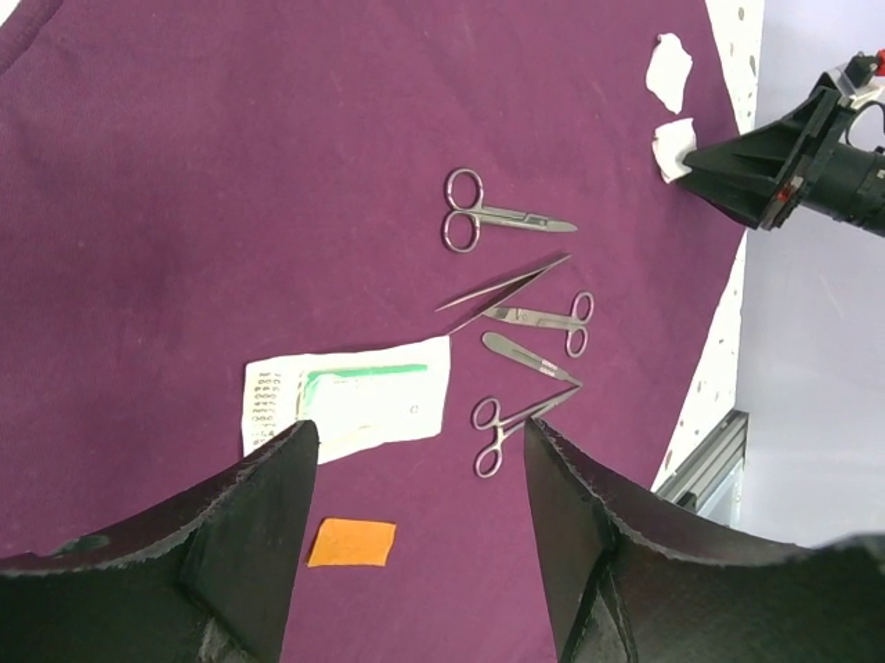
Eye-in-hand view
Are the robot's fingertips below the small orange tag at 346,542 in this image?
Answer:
No.
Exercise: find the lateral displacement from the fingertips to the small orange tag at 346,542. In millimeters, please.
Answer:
Left 49 millimeters.
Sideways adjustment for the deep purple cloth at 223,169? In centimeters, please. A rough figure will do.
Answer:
Left 8 centimeters.
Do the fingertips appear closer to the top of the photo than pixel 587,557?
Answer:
Yes.
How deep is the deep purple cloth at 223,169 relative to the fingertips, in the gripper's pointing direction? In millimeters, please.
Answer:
Approximately 114 millimeters.
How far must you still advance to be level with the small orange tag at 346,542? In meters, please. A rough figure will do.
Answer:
Approximately 0.03 meters.
